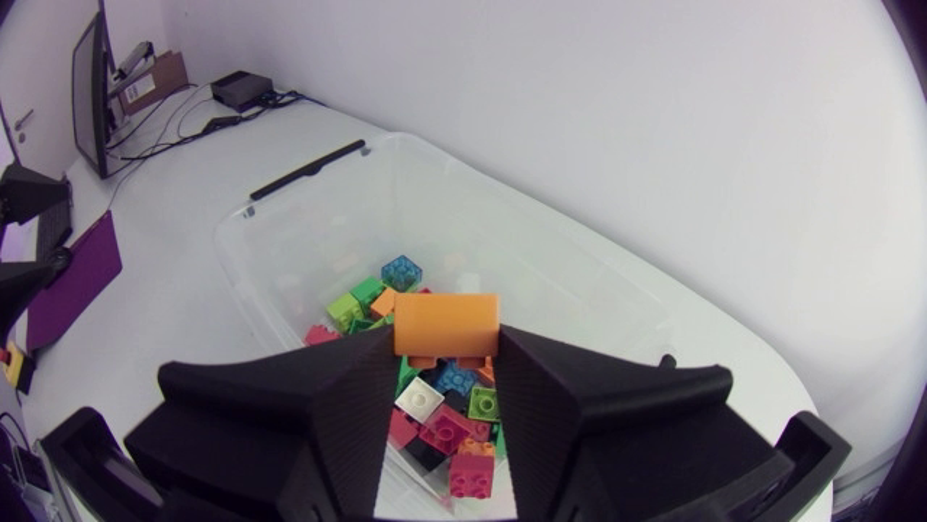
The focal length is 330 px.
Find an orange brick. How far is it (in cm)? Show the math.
Pixel: (445, 325)
Edge pixels: (394, 330), (498, 330)
Span in the image = 498 - 394 = 104 px
Real span ≈ 3.1 cm
Depth = focal length · real span / span in the image = 330 · 3.1 / 104 = 9.8 cm
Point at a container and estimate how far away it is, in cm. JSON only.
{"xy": [397, 200], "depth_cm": 30.5}
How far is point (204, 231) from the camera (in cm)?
41.2
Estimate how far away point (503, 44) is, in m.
0.406
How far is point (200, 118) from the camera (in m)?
0.674
